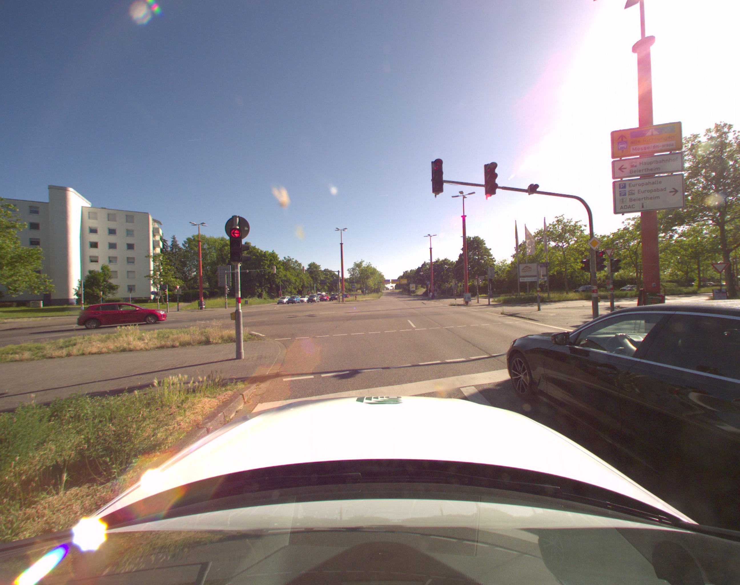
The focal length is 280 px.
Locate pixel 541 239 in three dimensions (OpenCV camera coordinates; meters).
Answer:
(22.37, -6.75, 37.17)

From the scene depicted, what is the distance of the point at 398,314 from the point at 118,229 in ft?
212

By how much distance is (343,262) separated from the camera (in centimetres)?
4836

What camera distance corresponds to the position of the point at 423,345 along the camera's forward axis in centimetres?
813

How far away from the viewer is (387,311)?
854 inches

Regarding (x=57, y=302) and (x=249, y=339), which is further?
(x=57, y=302)

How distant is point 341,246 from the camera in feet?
158

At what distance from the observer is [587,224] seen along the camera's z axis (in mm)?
34556

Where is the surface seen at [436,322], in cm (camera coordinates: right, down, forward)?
(310, 158, 1400)

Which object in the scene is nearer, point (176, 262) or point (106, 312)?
point (106, 312)

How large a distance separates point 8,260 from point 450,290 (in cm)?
7790

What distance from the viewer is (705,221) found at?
1011 inches

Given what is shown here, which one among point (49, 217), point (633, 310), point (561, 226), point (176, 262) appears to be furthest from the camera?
point (176, 262)

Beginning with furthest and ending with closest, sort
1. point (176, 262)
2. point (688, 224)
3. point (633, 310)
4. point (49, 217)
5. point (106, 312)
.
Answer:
point (176, 262), point (49, 217), point (688, 224), point (106, 312), point (633, 310)

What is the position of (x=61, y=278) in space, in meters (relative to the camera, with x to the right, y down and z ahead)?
(-53.89, -2.15, 47.60)

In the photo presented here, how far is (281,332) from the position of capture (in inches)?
454

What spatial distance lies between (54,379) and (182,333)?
4.31 metres

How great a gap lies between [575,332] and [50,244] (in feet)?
253

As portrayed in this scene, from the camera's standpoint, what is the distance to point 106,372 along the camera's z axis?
233 inches

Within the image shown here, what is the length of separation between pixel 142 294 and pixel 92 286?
42.4 ft

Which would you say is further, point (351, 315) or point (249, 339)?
point (351, 315)

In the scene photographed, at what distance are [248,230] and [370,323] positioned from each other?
8.12m

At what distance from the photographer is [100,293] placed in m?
43.0
